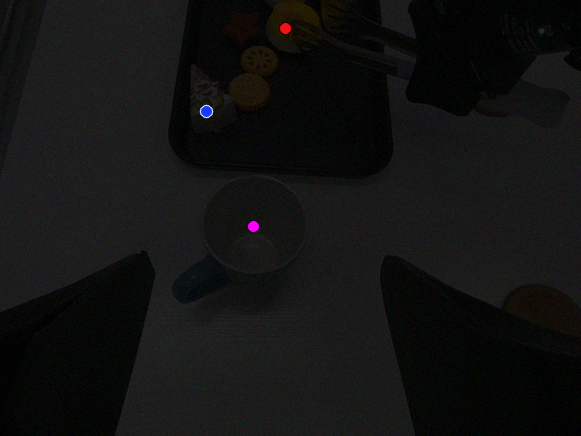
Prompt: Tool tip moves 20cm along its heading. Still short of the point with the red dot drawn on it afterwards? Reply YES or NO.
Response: YES

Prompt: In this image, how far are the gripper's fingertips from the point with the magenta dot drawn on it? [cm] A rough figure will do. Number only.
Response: 23

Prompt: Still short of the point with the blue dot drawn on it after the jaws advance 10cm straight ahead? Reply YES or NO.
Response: YES

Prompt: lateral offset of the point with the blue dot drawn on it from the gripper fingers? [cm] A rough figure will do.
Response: 7 to the left

